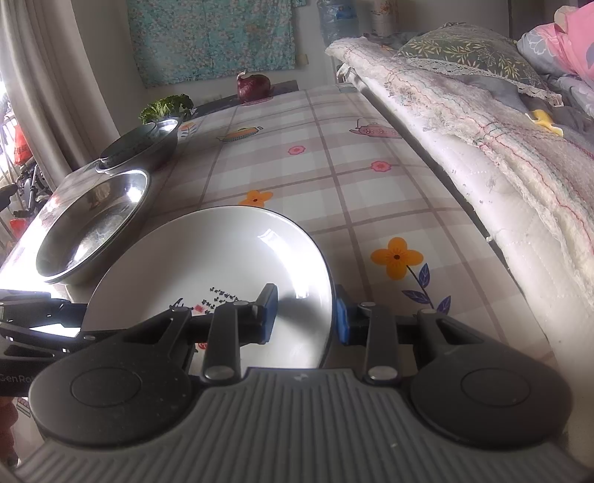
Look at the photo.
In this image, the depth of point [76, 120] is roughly 127 centimetres.
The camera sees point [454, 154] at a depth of 23 centimetres.
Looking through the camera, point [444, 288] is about 16 centimetres away.
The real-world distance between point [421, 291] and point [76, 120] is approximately 205 centimetres.
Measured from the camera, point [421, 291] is 16 centimetres away.
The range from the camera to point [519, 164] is 15 centimetres.
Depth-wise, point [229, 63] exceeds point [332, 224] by 155 centimetres.
